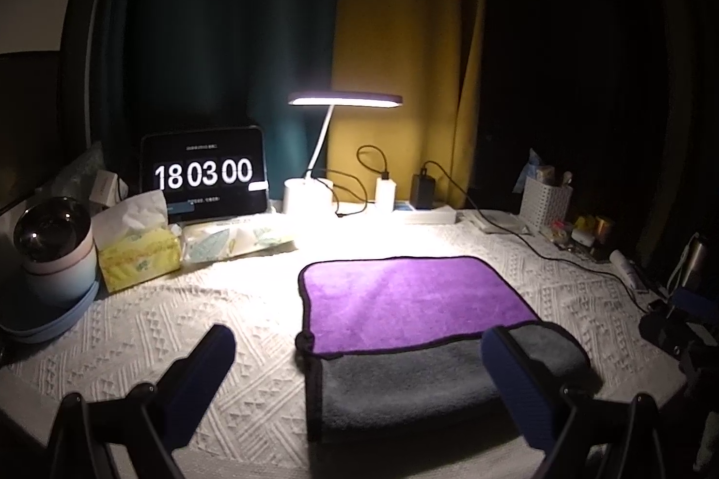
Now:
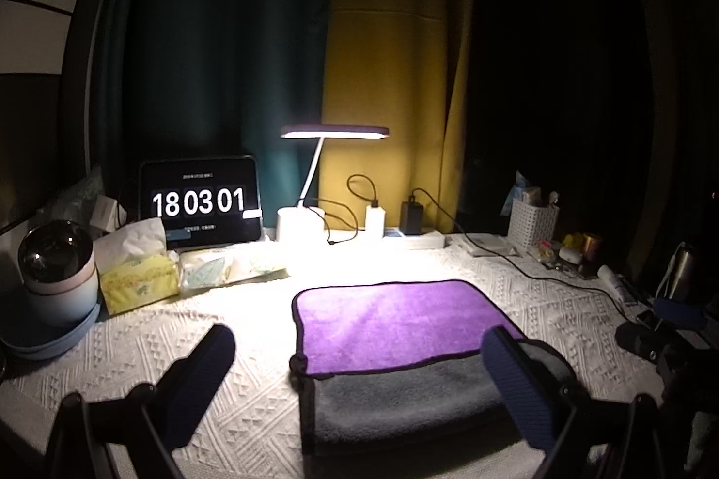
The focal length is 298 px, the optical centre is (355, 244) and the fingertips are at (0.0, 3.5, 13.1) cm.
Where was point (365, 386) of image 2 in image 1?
[375, 367]
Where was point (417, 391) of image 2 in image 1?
[430, 373]
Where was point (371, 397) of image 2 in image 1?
[381, 379]
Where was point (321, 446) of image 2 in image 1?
[328, 433]
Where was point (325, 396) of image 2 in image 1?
[333, 378]
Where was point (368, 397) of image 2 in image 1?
[379, 379]
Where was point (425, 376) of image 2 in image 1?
[438, 357]
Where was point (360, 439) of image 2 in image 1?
[370, 426]
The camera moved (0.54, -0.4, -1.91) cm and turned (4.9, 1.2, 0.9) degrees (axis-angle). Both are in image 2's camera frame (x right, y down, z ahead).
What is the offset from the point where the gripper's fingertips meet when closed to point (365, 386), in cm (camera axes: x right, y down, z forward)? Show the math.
In image 1: (375, 367)
Lens distortion: too large to triangulate
Depth ≈ 26.6 cm
Right of the camera ≈ 0.9 cm
Down from the camera ≈ 13.7 cm
Offset = (right, down, depth) − fingertips = (0.9, 13.7, 26.6) − (0.0, 3.5, 13.1) = (0.9, 10.2, 13.5) cm
Between the fingers? no
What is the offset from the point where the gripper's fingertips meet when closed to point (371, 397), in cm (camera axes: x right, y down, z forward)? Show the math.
In image 1: (381, 379)
Lens distortion: too large to triangulate
Depth ≈ 25.2 cm
Right of the camera ≈ 1.5 cm
Down from the camera ≈ 14.3 cm
Offset = (right, down, depth) − fingertips = (1.5, 14.3, 25.2) − (0.0, 3.5, 13.1) = (1.5, 10.8, 12.1) cm
Between the fingers? no
